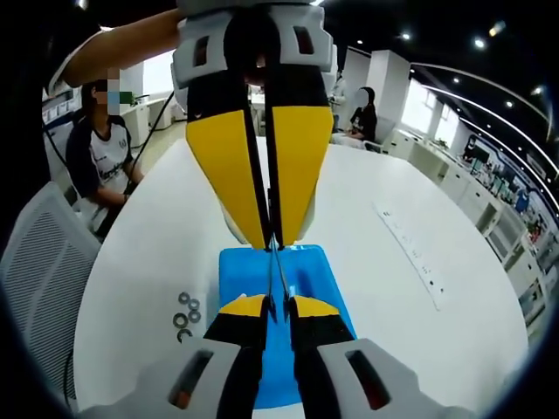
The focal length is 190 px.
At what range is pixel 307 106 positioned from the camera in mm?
55

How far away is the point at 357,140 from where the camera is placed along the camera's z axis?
1837 mm

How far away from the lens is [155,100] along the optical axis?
258.8cm

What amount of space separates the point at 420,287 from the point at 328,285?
0.207 meters

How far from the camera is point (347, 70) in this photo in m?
3.161

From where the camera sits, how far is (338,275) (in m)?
0.253

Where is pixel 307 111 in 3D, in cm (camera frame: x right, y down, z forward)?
(0.8, -3.4, 5.5)

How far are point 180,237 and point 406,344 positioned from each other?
378 mm

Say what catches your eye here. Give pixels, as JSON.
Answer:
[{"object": "tweezers", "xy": [281, 272]}]

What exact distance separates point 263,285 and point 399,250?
27.0cm

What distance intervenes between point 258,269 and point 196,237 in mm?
120

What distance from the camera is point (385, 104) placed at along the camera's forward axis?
303.2cm

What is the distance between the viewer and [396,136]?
8.798 feet

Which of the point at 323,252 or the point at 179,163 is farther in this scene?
the point at 179,163

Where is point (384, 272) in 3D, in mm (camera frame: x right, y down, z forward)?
(171, 98, 262)

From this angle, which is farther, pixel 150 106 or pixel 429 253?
pixel 150 106

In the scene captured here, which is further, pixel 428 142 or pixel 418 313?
pixel 428 142

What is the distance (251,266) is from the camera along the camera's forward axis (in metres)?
0.216
